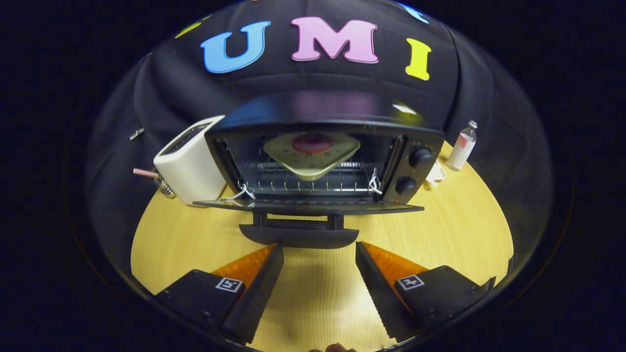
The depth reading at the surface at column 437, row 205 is 0.293m.
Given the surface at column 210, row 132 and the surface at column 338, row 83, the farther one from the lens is the surface at column 338, row 83.
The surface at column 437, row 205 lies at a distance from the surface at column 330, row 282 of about 0.297m.
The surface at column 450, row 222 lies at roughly 0.252m from the camera.
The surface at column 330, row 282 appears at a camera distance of 0.199m.
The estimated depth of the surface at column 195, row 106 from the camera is 0.498m.
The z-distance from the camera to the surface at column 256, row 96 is 0.549m.
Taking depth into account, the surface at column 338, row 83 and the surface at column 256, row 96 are 0.351m apart.
